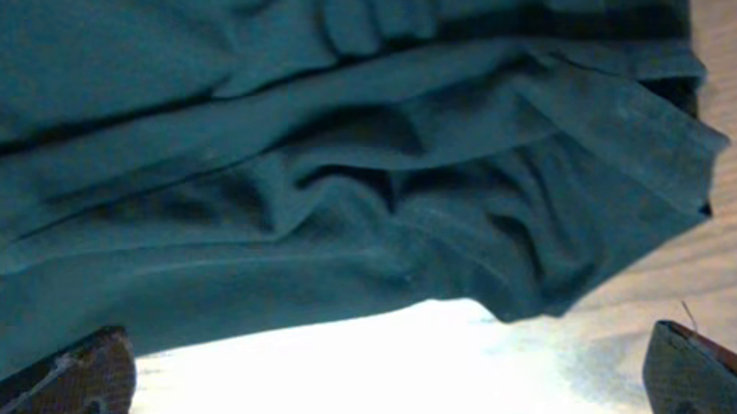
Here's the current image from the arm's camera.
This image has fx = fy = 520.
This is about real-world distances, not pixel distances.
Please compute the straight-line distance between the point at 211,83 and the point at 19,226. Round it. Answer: Roughly 11 cm
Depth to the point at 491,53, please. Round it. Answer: Roughly 20 cm
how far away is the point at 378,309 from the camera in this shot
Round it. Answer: Roughly 26 cm
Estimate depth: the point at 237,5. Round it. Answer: Roughly 23 cm
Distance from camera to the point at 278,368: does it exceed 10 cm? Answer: Yes
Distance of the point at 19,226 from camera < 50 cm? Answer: Yes
